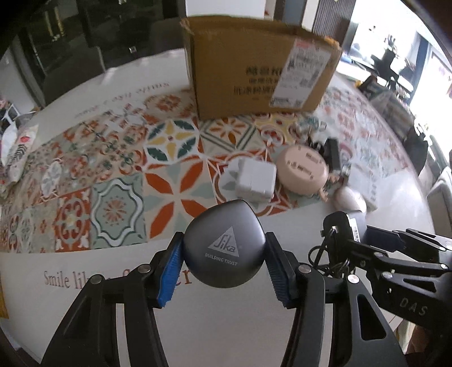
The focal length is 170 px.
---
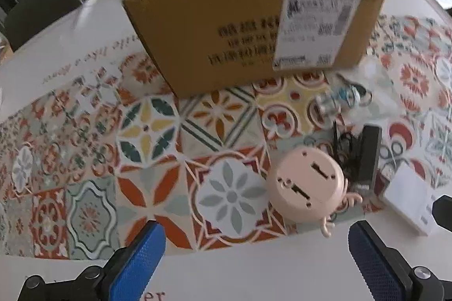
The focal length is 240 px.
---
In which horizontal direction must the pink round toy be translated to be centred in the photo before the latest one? Left.
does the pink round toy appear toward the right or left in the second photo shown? Right.
